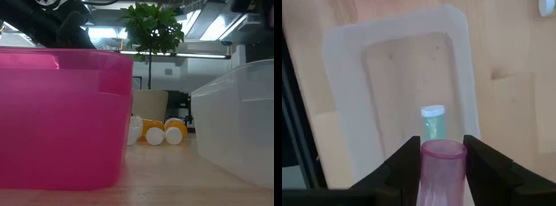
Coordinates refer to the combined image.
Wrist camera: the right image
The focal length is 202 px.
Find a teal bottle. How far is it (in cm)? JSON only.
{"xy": [433, 124], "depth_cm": 24.7}
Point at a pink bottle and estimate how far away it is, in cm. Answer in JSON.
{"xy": [443, 167], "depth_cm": 10.8}
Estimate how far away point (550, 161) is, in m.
0.246
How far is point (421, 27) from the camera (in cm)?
22.6
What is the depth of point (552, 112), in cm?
23.4
